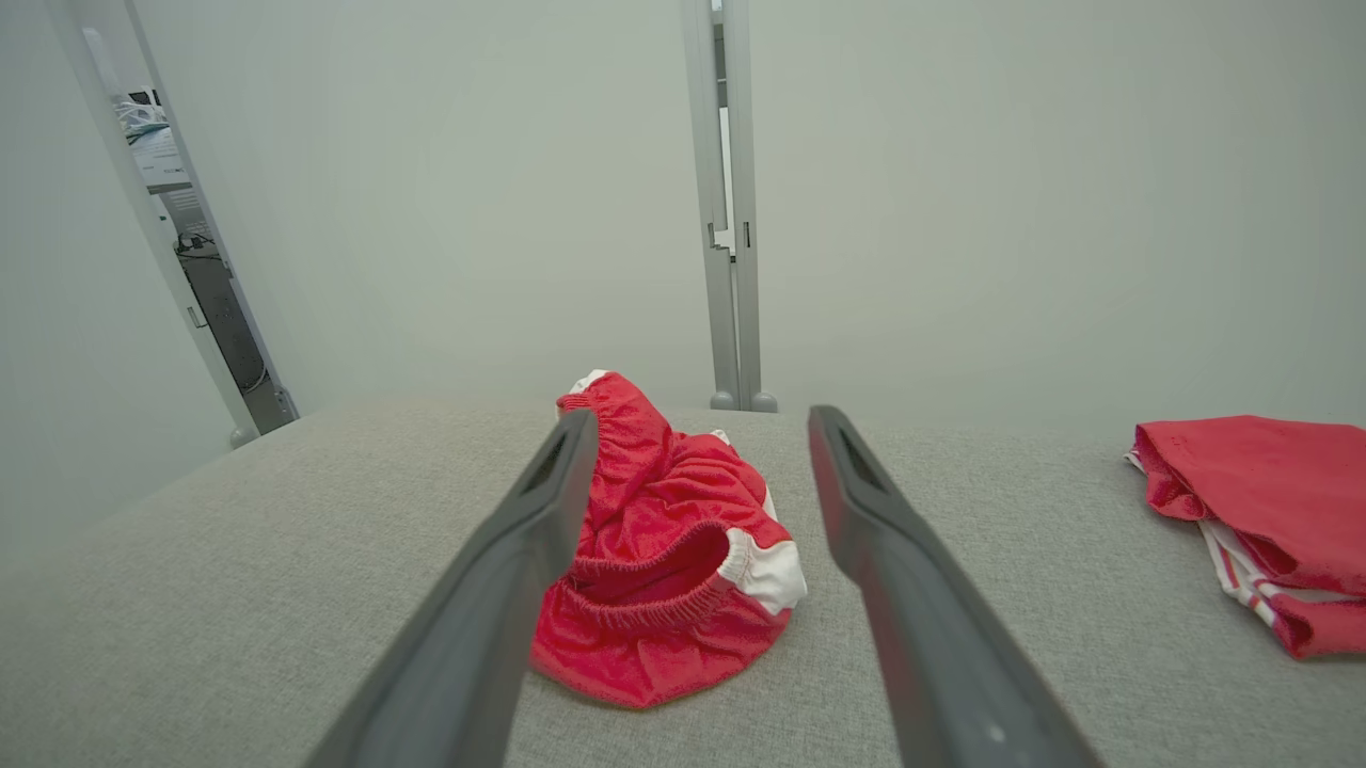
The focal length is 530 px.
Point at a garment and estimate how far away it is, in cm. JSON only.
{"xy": [666, 609], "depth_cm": 23.3}
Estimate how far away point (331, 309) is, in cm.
103.5
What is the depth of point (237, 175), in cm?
96.7
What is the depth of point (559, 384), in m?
0.940
